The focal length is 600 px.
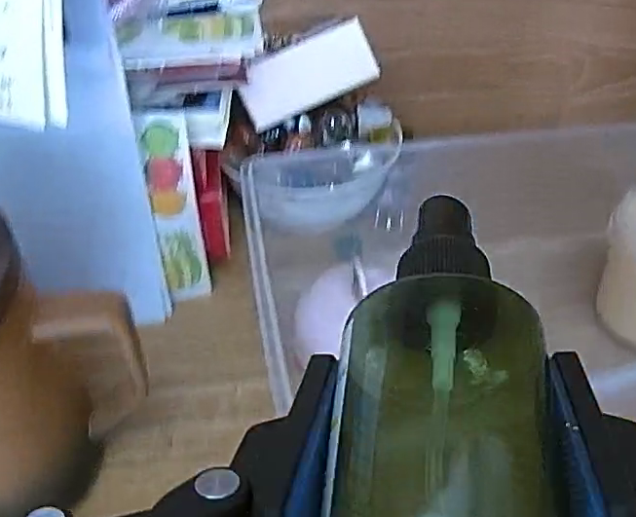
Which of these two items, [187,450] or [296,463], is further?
[187,450]

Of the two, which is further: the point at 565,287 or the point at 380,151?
the point at 565,287

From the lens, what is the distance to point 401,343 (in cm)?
9.9

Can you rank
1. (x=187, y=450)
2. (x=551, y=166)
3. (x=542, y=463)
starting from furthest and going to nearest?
(x=551, y=166) > (x=187, y=450) > (x=542, y=463)

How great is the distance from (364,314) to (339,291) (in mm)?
153

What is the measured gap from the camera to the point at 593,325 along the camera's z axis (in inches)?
11.70

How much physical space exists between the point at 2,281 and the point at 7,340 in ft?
0.061

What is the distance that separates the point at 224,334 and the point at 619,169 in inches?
9.77

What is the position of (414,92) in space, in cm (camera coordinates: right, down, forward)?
(6.4, -11.3, 39.4)

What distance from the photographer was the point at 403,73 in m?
0.383

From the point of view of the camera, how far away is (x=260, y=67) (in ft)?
0.970

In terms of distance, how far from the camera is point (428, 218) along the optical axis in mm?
139

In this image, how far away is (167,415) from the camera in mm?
270

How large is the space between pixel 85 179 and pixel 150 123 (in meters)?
0.039

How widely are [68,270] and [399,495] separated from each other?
9.87 inches

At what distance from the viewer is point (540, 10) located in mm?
363

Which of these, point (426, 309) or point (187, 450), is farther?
point (187, 450)

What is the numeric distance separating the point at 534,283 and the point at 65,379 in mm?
247

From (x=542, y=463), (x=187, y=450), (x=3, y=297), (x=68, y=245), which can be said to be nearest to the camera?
(x=542, y=463)

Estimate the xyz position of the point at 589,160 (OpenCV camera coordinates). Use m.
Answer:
(0.155, -0.057, 0.317)

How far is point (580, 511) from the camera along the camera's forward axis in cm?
7.7

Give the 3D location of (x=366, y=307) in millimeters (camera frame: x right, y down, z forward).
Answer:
(9, 9, 110)

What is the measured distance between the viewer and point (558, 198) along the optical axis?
0.333m
